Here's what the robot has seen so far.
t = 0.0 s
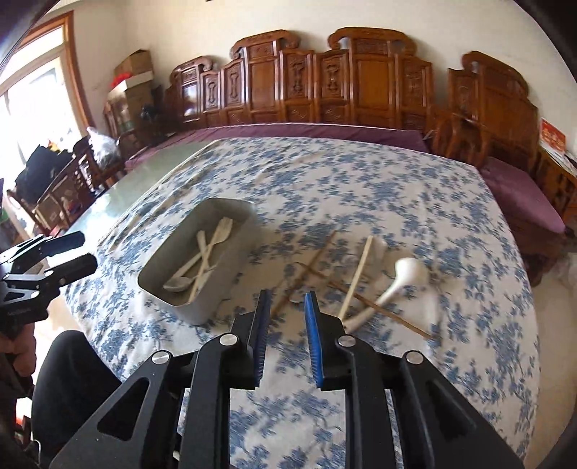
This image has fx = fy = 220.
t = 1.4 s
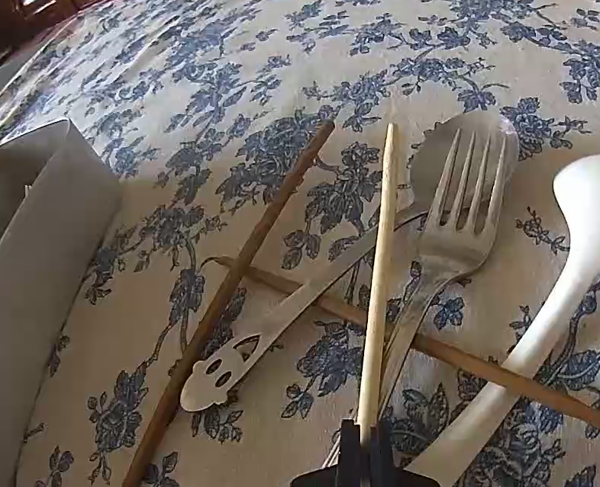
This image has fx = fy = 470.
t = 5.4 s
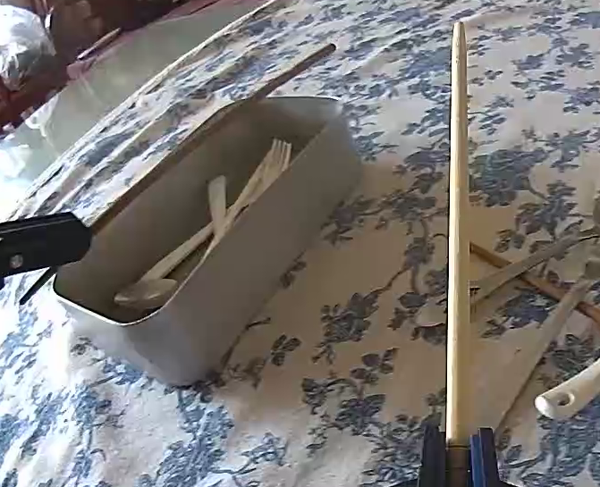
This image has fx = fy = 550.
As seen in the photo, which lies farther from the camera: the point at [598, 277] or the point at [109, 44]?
point at [109, 44]
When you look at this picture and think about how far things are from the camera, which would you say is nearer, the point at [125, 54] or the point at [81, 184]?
point at [81, 184]
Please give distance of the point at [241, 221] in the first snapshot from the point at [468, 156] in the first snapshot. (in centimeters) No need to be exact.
90
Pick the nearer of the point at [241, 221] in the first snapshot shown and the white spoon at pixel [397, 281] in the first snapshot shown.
white spoon at pixel [397, 281] in the first snapshot shown
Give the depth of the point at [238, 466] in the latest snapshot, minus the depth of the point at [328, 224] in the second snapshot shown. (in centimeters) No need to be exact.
5
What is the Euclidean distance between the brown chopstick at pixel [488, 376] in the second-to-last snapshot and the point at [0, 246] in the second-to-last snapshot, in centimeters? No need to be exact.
20
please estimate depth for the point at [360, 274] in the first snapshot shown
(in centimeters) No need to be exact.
28
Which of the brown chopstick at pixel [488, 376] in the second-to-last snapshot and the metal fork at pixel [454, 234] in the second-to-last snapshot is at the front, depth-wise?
brown chopstick
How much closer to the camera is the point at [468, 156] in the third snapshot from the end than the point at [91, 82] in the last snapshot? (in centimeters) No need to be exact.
32
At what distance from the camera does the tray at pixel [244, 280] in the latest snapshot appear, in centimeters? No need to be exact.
30
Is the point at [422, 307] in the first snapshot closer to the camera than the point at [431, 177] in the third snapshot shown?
Yes
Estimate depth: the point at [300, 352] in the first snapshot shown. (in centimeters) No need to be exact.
23
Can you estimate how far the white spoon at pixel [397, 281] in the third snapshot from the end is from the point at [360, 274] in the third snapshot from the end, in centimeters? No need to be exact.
5
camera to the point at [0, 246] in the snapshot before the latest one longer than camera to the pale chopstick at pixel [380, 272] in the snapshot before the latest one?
Yes
